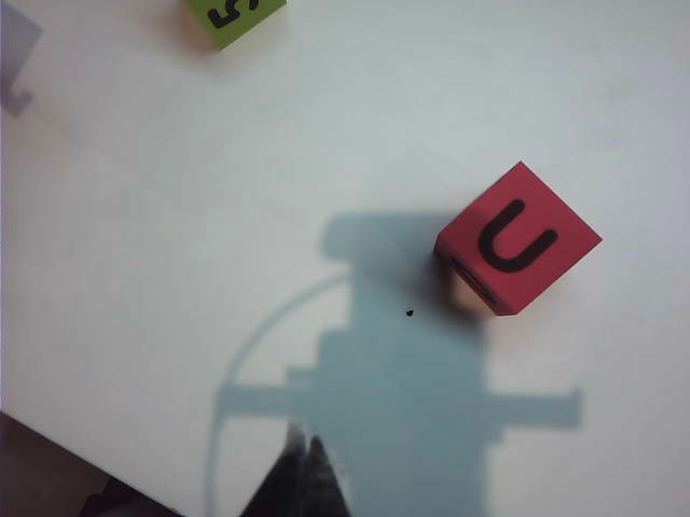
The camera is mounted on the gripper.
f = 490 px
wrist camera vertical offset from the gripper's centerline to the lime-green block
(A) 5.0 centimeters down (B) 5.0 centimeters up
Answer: B
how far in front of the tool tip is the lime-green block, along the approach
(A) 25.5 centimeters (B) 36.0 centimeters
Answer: A
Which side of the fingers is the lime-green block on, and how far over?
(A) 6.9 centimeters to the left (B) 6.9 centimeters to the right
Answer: A
